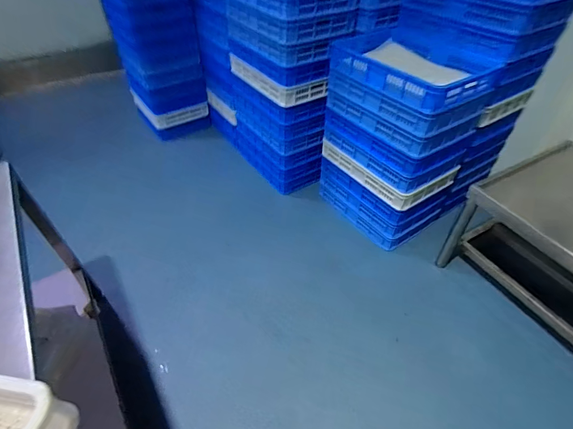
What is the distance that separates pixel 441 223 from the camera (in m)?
1.730

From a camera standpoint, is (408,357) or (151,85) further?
(151,85)

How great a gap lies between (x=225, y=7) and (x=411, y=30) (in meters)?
0.920

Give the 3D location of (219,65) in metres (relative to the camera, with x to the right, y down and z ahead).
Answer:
(-0.414, -0.916, 2.022)

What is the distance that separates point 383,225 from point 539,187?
733mm

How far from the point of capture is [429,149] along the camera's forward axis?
128.5cm

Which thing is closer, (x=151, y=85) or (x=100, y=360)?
(x=100, y=360)

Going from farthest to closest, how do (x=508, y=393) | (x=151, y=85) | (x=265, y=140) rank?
(x=151, y=85) > (x=265, y=140) > (x=508, y=393)

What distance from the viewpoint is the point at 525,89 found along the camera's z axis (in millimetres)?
1414

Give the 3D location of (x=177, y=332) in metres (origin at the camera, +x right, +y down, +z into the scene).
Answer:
(-0.452, 0.489, 1.361)

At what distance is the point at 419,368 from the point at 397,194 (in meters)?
0.714

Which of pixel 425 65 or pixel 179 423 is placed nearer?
pixel 179 423

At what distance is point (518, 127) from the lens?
166.0 cm

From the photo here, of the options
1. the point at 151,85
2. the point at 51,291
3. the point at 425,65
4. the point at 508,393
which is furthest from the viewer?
the point at 151,85

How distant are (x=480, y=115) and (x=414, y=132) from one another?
0.359 meters

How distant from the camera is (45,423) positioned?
1.379ft

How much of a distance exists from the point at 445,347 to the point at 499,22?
1.312 m

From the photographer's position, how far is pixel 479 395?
130.6 centimetres

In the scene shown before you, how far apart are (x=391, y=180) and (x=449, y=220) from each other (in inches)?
19.95

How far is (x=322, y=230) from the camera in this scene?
1.851 m

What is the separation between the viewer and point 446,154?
1.385m

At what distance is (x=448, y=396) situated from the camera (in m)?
1.285

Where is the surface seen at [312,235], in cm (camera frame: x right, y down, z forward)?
(14.6, 12.0, 185.4)
